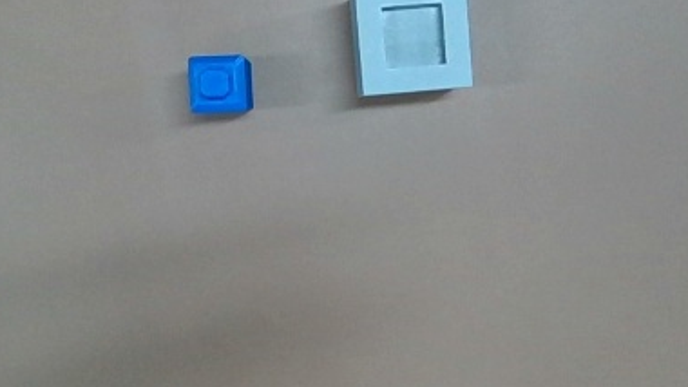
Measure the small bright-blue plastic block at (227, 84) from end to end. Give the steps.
Physical size: about 4.9 cm
Edge pixels: (189, 84), (250, 84)
Size in the image = 250 - 189 = 61 px
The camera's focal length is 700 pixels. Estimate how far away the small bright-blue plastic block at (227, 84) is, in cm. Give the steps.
Distance from the camera = focal length * physical size / size in the image = 700 * 4.9 / 61 = 56.2 cm
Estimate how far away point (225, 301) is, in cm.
65.4
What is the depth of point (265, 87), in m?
0.64
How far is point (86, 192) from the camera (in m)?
0.64
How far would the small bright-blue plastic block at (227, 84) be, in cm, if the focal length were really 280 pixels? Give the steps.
Distance from the camera = focal length * physical size / size in the image = 280 * 4.9 / 61 = 22.5 cm
